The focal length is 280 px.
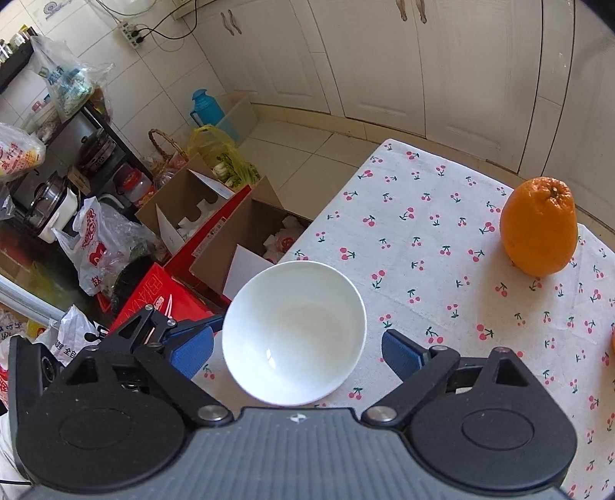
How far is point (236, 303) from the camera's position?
22.7 centimetres

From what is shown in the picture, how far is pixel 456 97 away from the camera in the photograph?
0.683 meters

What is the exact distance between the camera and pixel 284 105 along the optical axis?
1.318 meters

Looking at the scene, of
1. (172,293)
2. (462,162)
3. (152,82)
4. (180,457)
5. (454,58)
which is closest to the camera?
(180,457)

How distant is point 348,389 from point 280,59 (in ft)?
4.222

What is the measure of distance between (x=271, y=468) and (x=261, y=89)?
158.7cm

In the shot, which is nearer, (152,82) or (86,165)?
(86,165)

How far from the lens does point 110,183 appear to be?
46.12 inches

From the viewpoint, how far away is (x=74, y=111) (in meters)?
0.685

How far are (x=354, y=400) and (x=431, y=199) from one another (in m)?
0.215

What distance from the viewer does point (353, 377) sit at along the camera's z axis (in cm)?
22.4

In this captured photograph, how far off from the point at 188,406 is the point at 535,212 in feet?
0.797

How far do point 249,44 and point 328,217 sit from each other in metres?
1.217

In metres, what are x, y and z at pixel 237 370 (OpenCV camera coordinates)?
(-0.045, 0.080, 0.200)

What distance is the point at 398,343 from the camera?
120mm

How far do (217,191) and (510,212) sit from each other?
71.6cm

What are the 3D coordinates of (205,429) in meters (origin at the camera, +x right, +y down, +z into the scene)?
(-0.018, 0.033, 0.048)

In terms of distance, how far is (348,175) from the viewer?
3.620ft

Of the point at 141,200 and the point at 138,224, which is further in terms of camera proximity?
the point at 141,200

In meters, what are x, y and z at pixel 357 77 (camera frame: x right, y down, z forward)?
(0.221, -0.689, 0.878)

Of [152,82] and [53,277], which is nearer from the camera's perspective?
[53,277]

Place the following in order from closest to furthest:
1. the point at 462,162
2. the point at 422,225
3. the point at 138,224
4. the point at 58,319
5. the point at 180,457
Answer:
the point at 180,457 → the point at 422,225 → the point at 58,319 → the point at 462,162 → the point at 138,224

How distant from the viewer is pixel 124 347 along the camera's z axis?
0.191m
